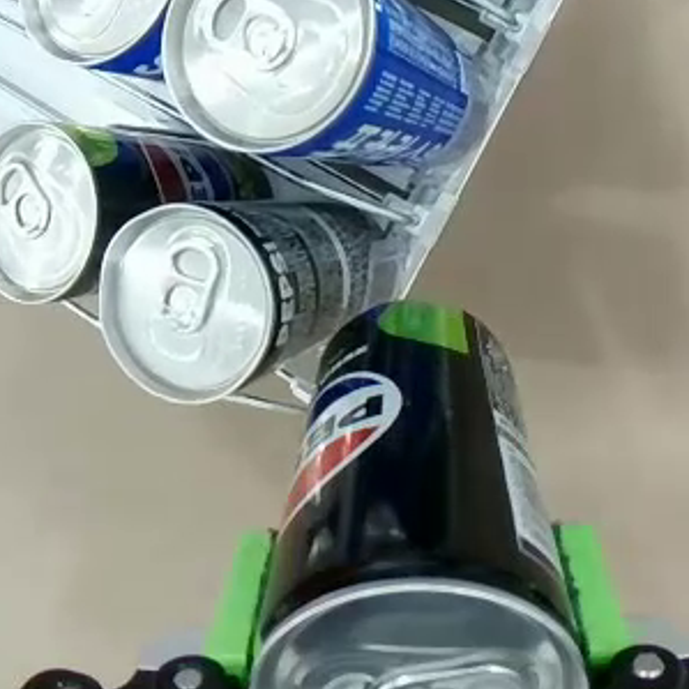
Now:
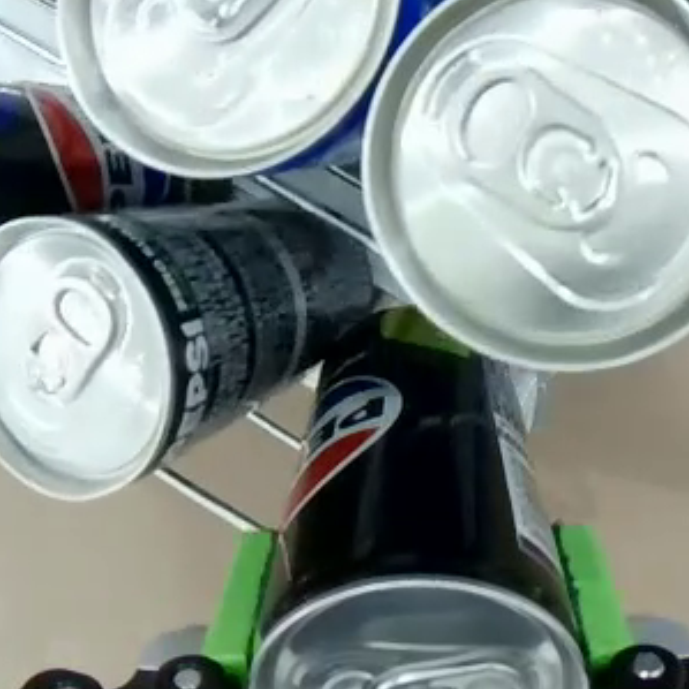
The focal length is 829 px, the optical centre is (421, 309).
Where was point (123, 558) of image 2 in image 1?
[97, 459]
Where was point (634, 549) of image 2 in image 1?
hidden
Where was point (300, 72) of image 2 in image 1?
[136, 7]
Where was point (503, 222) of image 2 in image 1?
[236, 75]
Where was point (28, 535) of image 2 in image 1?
[25, 446]
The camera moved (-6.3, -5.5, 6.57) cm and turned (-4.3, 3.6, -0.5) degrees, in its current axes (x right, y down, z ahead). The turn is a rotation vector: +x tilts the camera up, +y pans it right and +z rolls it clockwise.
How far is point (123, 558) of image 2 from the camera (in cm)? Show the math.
In image 1: (97, 459)
Lens distortion: too large to triangulate
Depth by eye ≈ 30.3 cm
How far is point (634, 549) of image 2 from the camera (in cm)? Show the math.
In image 1: hidden, so can't triangulate
Depth by eye ≈ 26.2 cm
